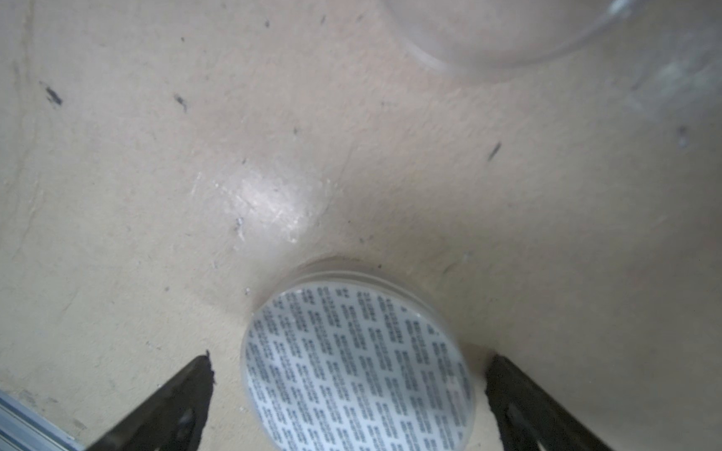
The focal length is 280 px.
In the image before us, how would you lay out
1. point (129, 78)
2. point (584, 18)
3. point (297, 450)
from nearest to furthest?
point (584, 18) → point (129, 78) → point (297, 450)

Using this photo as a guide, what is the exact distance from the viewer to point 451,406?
95 millimetres

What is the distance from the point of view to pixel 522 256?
8.7 cm

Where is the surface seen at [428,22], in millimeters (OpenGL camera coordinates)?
(17, 50, -73)

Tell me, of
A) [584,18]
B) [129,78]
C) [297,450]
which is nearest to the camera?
[584,18]

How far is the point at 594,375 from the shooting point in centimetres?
9.4

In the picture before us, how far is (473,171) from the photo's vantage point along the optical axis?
3.24 inches

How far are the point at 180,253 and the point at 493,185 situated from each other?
115 millimetres

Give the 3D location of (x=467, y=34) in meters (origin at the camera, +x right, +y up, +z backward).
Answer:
(0.027, 0.046, -0.072)

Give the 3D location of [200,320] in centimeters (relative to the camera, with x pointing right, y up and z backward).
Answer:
(-6.8, -3.7, -11.7)

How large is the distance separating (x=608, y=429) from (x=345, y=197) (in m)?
0.114

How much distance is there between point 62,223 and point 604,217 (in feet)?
0.652

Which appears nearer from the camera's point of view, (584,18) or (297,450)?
(584,18)

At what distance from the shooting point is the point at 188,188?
10.0cm

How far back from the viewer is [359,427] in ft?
0.336

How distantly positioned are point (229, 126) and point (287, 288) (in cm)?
5.4

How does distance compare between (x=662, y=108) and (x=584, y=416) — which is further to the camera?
(x=584, y=416)

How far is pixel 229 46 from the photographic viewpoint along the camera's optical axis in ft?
0.274

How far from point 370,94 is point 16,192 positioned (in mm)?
157

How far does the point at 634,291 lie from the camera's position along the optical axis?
3.34 inches

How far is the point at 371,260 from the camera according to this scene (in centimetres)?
9.7

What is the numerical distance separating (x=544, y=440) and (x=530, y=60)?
0.090 metres
